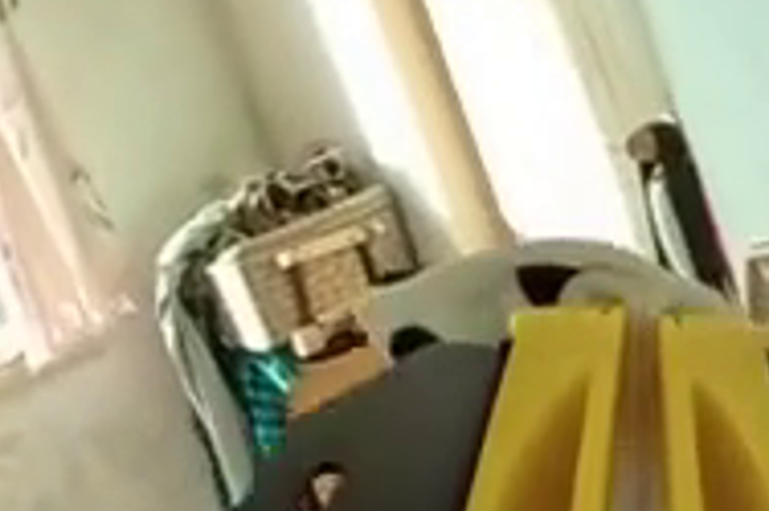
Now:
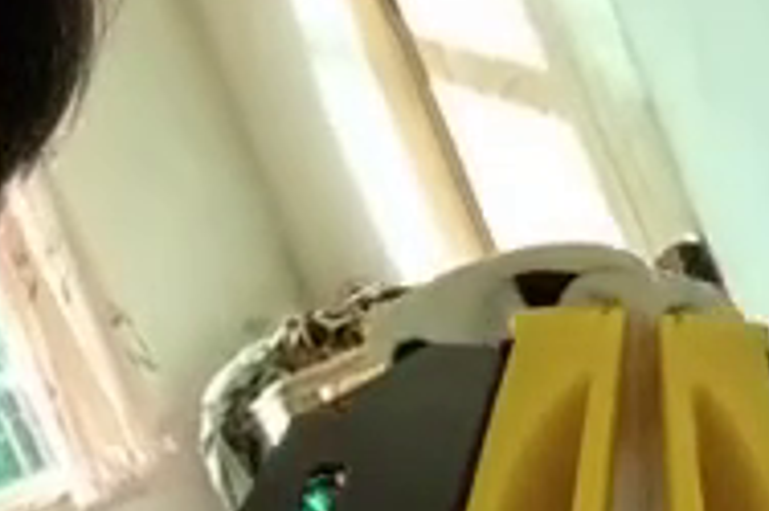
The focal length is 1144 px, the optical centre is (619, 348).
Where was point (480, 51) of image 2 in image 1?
out of view
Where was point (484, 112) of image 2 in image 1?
out of view
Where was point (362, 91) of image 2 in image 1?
out of view
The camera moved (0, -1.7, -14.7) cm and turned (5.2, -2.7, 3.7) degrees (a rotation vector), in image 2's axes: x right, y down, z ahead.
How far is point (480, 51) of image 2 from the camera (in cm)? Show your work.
Same point in image 1: out of view, so can't triangulate
Depth by eye ≈ 369.6 cm
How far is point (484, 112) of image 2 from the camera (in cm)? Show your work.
Same point in image 1: out of view, so can't triangulate
Depth by eye ≈ 383.5 cm
